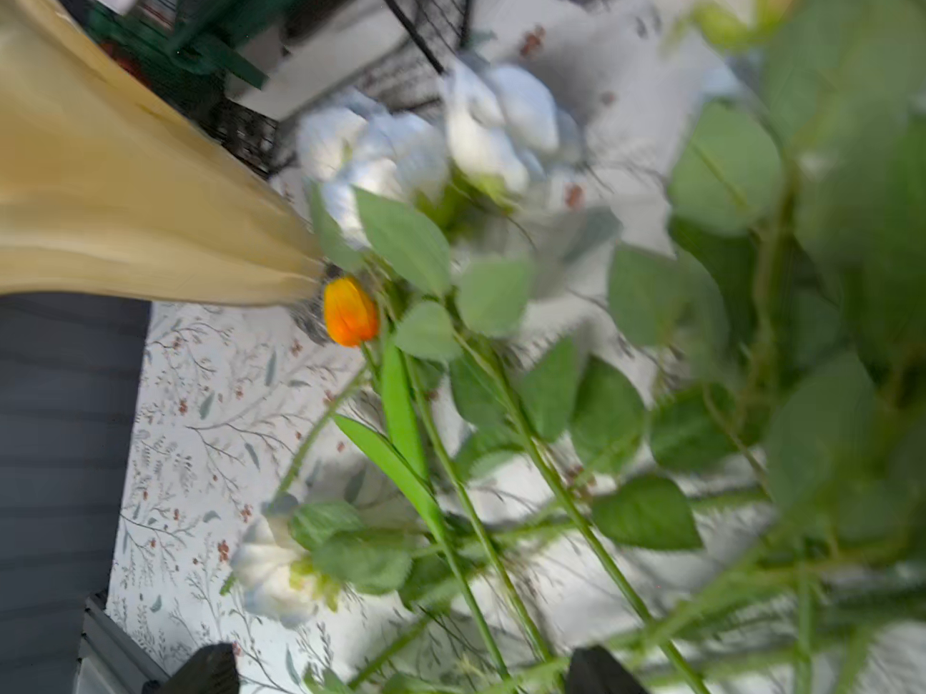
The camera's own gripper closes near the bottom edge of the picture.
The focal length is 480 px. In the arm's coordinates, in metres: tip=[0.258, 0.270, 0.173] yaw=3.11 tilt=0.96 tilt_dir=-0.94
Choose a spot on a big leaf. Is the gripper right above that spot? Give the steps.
Big leaf: at (643, 517)
Spot straight below the gripper: (634, 595)
Error right in the picture ≈ 0.012 m
Error up in the picture ≈ 0.029 m
Picture right, in the arm's axes = (cos(yaw), sin(yaw)) = (cos(3.11), sin(3.11)) = (-1.000, 0.032)
Picture up, in the arm's axes = (-sin(yaw), cos(yaw)) = (-0.032, -1.000)
Move = error right · picture right + error up · picture up = 0.012 · (-1.000, 0.032) + 0.029 · (-0.032, -1.000) = (-0.013, -0.029) m
Target = tip + move = (0.258, 0.270) + (-0.013, -0.029) = (0.245, 0.241) m
Length of the move = √((-0.013)² + (-0.029)²) = 0.032 m
Lined up (within 0.02 m)? 0.032 ≥ 0.02, so no
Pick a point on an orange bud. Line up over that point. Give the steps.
Orange bud: at (348, 308)
Spot straight below the gripper: (634, 595)
Error right in the picture ≈ -0.147 m
Error up in the picture ≈ 0.148 m
Picture right, in the arm's axes = (cos(yaw), sin(yaw)) = (cos(3.11), sin(3.11)) = (-1.000, 0.032)
Picture up, in the arm's axes = (-sin(yaw), cos(yaw)) = (-0.032, -1.000)
Move = error right · picture right + error up · picture up = -0.147 · (-1.000, 0.032) + 0.148 · (-0.032, -1.000) = (0.142, -0.153) m
Target = tip + move = (0.258, 0.270) + (0.142, -0.153) = (0.400, 0.117) m
Length of the move = √(0.142² + (-0.153)²) = 0.209 m
Lined up before moving (within 0.02 m)? 0.209 ≥ 0.02, so no
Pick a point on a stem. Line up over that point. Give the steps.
Stem: at (343, 397)
Spot straight below the gripper: (634, 595)
Error right in the picture ≈ -0.187 m
Error up in the picture ≈ 0.107 m
Picture right, in the arm's axes = (cos(yaw), sin(yaw)) = (cos(3.11), sin(3.11)) = (-1.000, 0.032)
Picture up, in the arm's axes = (-sin(yaw), cos(yaw)) = (-0.032, -1.000)
Move = error right · picture right + error up · picture up = -0.187 · (-1.000, 0.032) + 0.107 · (-0.032, -1.000) = (0.184, -0.113) m
Target = tip + move = (0.258, 0.270) + (0.184, -0.113) = (0.442, 0.157) m
Length of the move = √(0.184² + (-0.113)²) = 0.216 m
Lined up before moving (within 0.02 m)? 0.216 ≥ 0.02, so no
